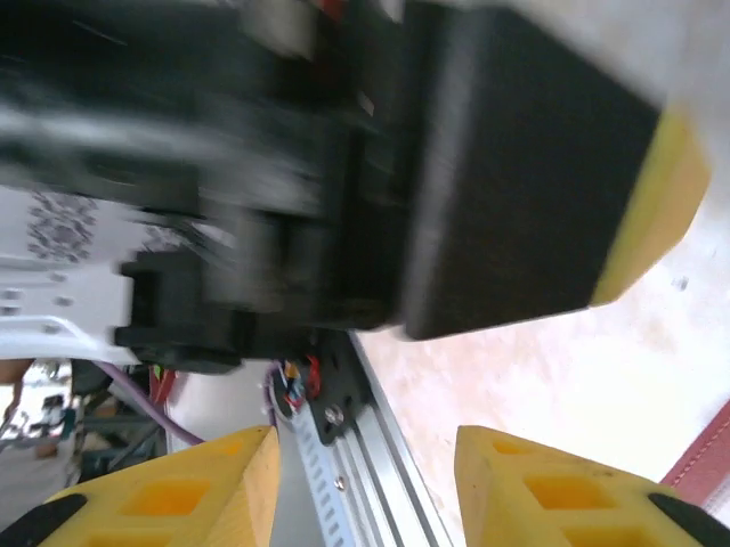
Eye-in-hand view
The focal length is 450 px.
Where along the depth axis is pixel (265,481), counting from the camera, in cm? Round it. Pixel (265,481) sits about 8 cm away.
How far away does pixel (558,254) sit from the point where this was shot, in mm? It's about 78 mm away.
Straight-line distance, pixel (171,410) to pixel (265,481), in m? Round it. Looks like 0.83 m.
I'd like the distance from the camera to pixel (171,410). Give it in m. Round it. Looks like 0.81 m.
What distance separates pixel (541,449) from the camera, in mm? Its depth is about 78 mm.
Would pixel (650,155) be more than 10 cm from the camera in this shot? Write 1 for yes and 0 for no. 0
